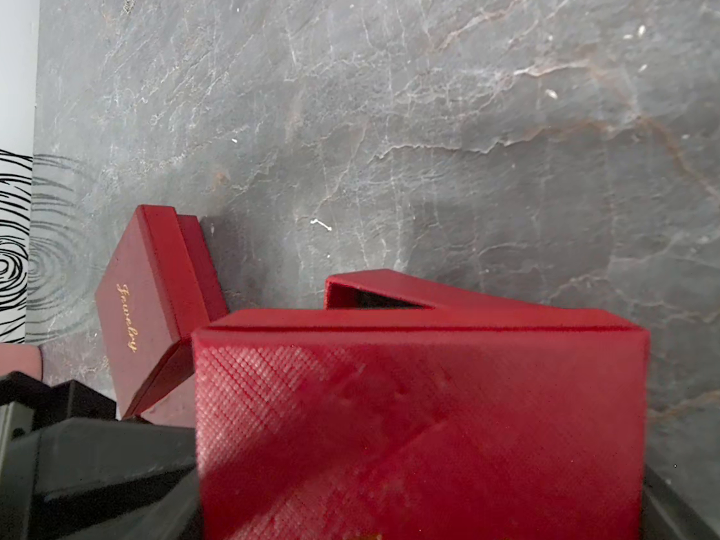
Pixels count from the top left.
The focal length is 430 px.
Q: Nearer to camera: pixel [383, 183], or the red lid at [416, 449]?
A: the red lid at [416, 449]
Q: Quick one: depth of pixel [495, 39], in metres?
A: 0.138 metres
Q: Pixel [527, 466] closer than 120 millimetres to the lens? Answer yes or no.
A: yes
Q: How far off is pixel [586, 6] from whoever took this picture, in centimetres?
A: 11.6 centimetres
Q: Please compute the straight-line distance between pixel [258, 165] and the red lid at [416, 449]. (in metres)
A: 0.193 metres
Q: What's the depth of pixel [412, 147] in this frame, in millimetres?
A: 165 millimetres
